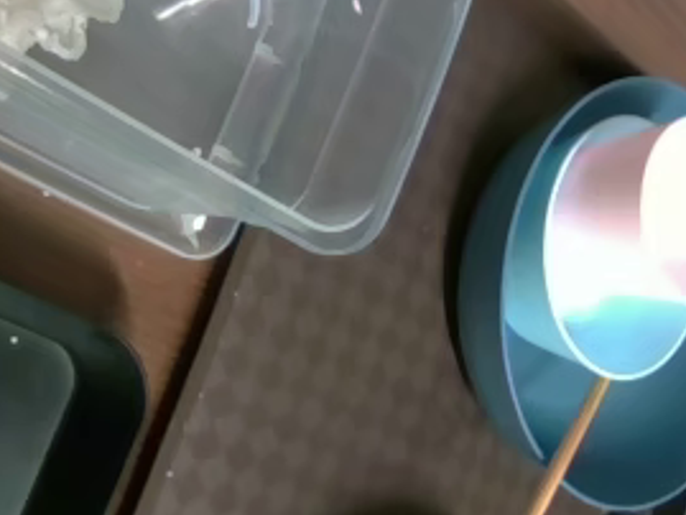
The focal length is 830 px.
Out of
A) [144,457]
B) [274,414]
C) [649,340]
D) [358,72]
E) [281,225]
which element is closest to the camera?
[281,225]

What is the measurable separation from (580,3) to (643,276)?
17.9 centimetres

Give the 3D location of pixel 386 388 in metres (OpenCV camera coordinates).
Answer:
(0.017, 0.059, 0.381)

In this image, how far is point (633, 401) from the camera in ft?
1.547

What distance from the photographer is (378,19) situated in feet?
0.911

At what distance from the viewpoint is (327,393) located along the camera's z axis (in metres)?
0.360

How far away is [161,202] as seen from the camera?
0.961ft

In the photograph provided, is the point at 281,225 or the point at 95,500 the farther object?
the point at 95,500

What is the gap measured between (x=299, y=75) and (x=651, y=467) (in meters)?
0.271

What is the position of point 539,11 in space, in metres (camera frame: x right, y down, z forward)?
(0.096, -0.124, 0.441)

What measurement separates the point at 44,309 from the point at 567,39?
0.312 metres

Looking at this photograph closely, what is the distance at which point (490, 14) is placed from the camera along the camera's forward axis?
418 millimetres

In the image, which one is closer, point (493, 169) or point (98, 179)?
point (98, 179)

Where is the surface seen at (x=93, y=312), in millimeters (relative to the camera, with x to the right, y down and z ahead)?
(-92, 20, 294)

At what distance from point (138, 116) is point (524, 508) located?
28.2 centimetres

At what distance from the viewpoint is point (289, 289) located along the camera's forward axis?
0.346 meters

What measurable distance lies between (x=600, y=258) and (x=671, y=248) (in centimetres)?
2.6

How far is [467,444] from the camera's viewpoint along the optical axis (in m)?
0.413

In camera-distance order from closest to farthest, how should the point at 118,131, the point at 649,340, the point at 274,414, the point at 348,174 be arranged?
the point at 118,131 < the point at 348,174 < the point at 274,414 < the point at 649,340

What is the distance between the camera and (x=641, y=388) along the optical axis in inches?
18.74

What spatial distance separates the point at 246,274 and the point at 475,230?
0.116m

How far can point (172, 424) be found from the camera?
31.3 centimetres

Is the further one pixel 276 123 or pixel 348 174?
pixel 276 123
